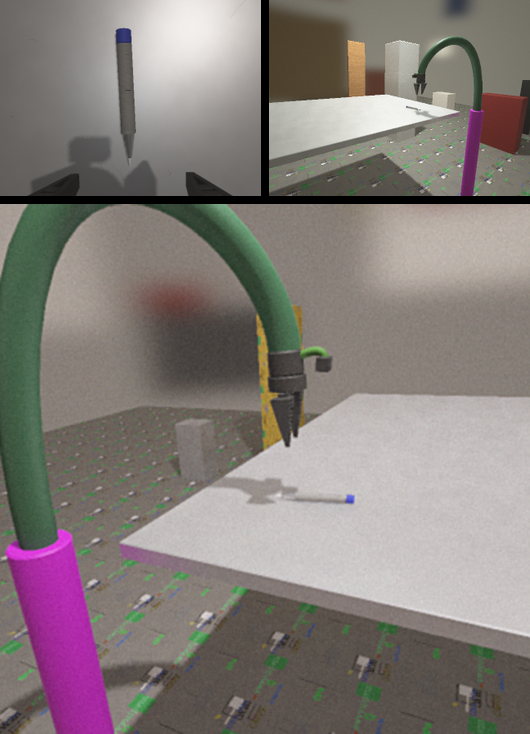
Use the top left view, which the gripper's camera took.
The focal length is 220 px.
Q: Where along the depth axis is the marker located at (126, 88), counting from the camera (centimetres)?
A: around 22.1 centimetres
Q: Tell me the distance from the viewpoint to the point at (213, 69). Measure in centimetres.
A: around 22.8 centimetres
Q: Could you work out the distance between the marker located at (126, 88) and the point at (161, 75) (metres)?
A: around 0.042 metres
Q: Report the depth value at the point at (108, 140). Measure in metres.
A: around 0.243 metres
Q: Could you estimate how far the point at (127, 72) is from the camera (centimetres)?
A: around 22.0 centimetres
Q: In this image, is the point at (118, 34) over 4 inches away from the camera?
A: yes
